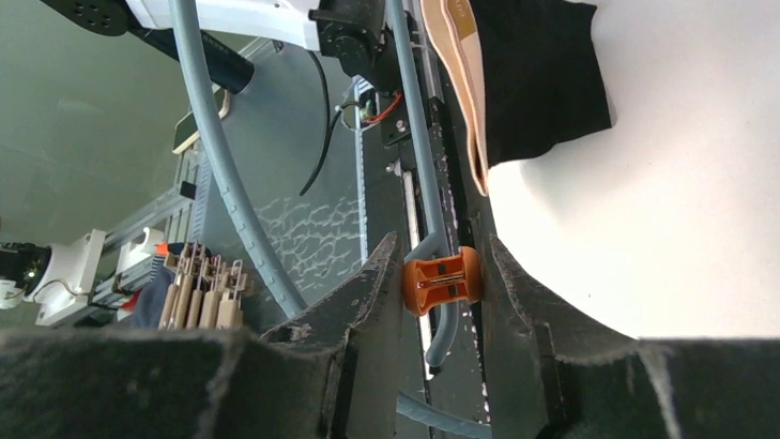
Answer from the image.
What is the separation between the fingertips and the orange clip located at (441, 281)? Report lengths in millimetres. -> approx. 27 millimetres
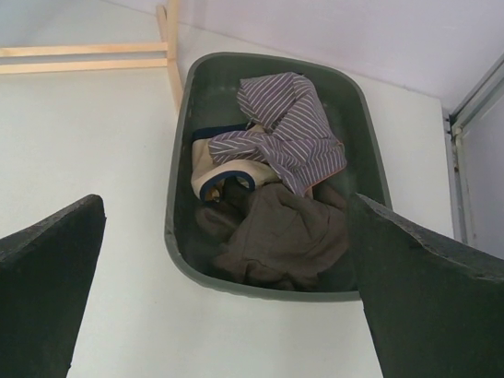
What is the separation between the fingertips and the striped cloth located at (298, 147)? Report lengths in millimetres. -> approx. 316 millimetres
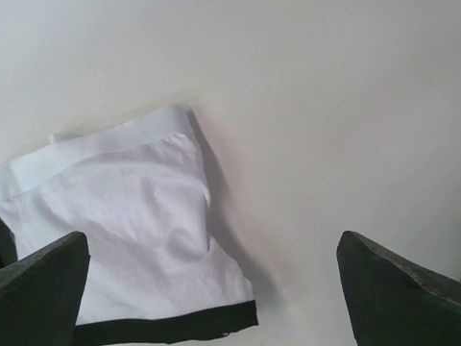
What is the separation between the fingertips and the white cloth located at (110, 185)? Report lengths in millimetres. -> approx. 208 millimetres
